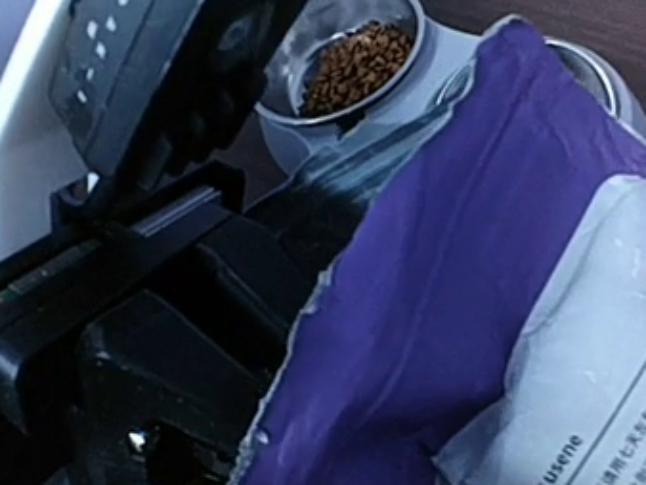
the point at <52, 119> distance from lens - 11.6 centimetres
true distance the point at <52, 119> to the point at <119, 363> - 4.8 centimetres
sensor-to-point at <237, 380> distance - 12.3 centimetres
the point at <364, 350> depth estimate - 11.2 centimetres
